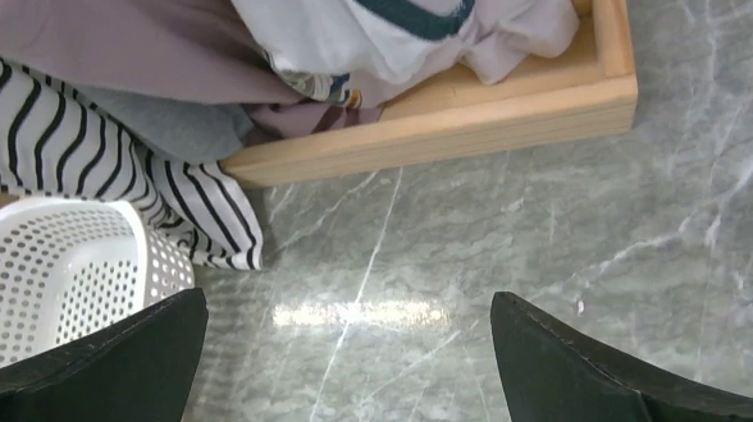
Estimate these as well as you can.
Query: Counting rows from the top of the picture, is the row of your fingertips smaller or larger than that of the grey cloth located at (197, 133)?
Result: larger
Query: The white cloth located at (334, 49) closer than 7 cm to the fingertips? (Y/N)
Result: N
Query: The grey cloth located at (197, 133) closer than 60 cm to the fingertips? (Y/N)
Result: Y
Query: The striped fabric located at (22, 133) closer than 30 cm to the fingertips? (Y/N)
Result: Y
